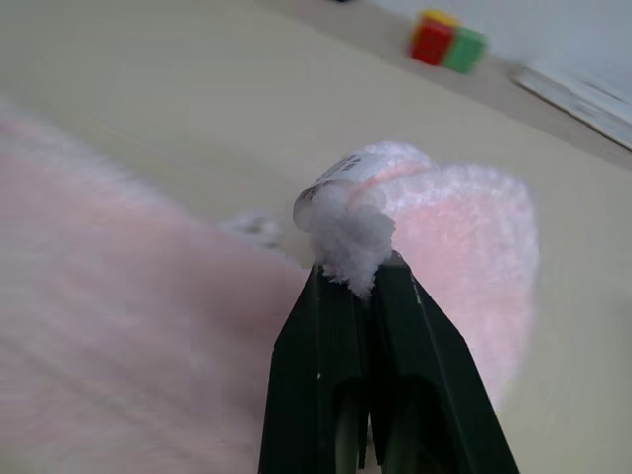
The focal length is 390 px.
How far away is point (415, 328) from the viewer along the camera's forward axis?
6.3 cm

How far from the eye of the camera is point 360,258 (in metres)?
0.07

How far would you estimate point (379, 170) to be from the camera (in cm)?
10.6

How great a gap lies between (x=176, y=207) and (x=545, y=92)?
0.50 metres

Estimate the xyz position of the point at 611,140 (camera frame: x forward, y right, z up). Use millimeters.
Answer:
(481, 364, 119)

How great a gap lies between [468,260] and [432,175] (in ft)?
0.11

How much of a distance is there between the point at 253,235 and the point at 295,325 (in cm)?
14.8

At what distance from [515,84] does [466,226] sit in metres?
0.50

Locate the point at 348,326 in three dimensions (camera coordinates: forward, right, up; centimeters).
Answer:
(6.3, 0.5, -1.4)

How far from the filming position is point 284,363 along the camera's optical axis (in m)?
0.06

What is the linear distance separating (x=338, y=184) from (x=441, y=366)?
0.04 meters

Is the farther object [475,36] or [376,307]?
[475,36]

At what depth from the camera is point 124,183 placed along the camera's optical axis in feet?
0.68

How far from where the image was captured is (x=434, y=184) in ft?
0.37

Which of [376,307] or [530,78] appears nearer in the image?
[376,307]

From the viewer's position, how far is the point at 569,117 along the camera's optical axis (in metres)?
0.50

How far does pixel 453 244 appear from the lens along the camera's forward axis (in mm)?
124

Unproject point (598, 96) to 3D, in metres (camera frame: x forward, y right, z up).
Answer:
(0.492, 0.356, 0.177)

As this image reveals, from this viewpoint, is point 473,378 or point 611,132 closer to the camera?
point 473,378

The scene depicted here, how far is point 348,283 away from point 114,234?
155mm

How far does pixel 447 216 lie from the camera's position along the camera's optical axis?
11.7cm
